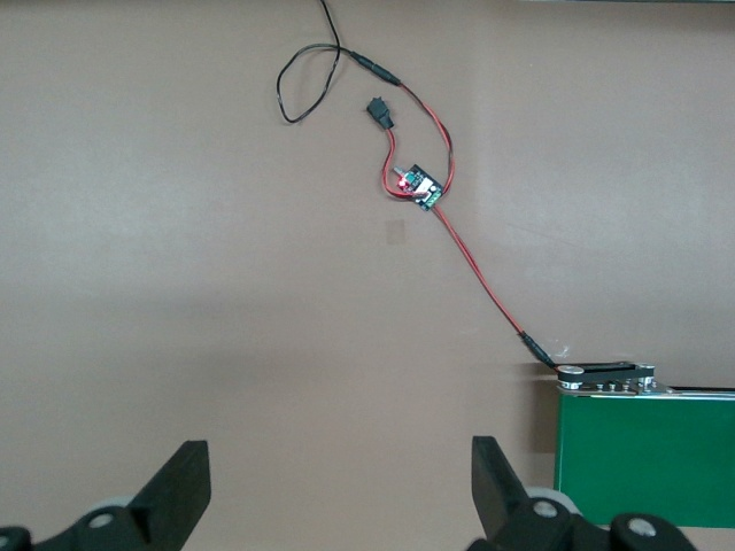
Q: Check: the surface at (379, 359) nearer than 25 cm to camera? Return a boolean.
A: false
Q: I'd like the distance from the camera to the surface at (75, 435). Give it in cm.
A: 57.3 cm
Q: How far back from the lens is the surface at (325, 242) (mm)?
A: 551 mm
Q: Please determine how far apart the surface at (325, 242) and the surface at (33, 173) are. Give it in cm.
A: 37.4 cm
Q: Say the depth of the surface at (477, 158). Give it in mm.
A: 541 mm
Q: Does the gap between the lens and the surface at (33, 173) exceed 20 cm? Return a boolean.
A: true
